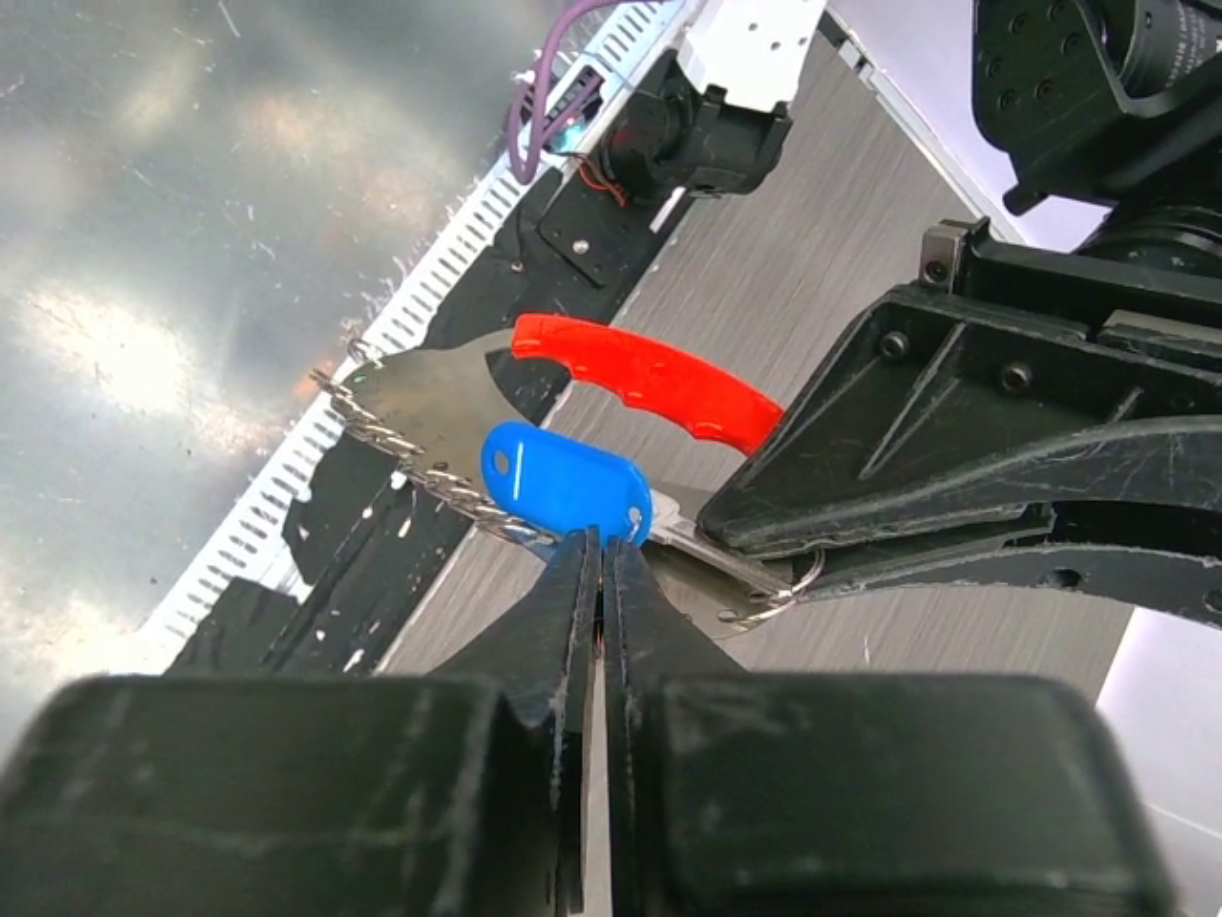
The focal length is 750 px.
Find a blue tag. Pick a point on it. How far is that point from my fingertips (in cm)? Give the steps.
Where the fingertips would meet: pixel (599, 548), depth ~ 14.9 cm
Blue tag: pixel (566, 486), depth ~ 15.8 cm
Ahead = object depth - fingertip depth = 15.8 - 14.9 = 0.9 cm
Right of the fingertips ~ -0.7 cm
Down from the fingertips ~ -1.2 cm
Total distance = sqrt(ahead**2 + right**2 + down**2) = sqrt(0.9**2 + (-0.7)**2 + (-1.2)**2) = 1.7 cm
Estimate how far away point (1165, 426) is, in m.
0.14
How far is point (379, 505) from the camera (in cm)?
50.8
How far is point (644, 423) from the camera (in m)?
0.59
